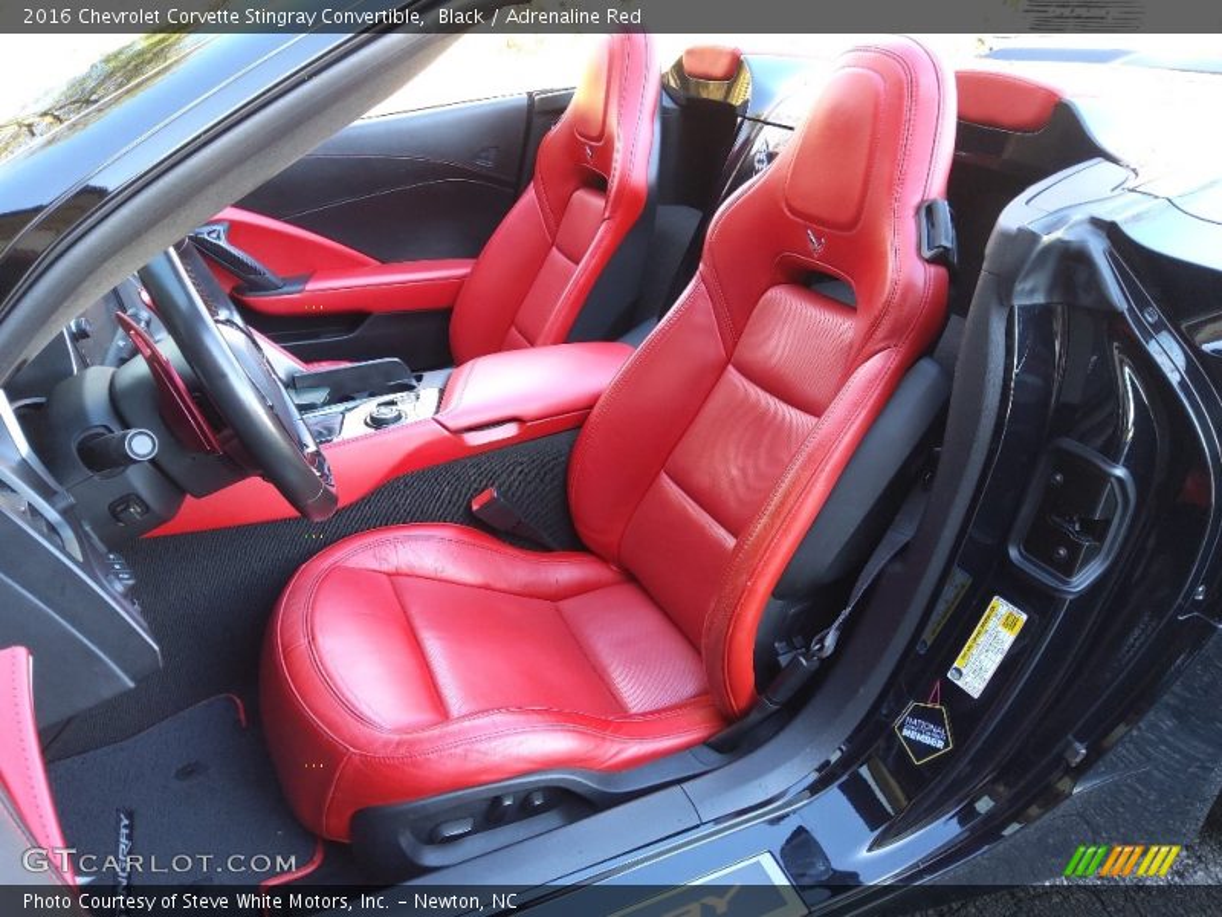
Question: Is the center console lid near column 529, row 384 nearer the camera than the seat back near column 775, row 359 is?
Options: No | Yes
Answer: No

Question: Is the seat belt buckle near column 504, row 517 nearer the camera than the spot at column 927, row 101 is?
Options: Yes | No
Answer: No

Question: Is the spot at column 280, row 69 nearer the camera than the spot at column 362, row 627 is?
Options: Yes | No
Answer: Yes

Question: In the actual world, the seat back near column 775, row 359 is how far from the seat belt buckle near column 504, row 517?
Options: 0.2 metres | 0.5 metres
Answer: 0.5 metres

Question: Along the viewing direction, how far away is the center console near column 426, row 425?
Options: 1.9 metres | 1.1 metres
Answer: 1.9 metres

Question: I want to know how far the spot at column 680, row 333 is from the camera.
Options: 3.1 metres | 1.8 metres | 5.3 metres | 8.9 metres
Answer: 1.8 metres

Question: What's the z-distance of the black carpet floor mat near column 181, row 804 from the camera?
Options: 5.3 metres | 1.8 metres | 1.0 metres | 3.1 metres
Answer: 1.8 metres

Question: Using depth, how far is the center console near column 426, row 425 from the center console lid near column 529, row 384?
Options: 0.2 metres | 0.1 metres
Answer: 0.2 metres

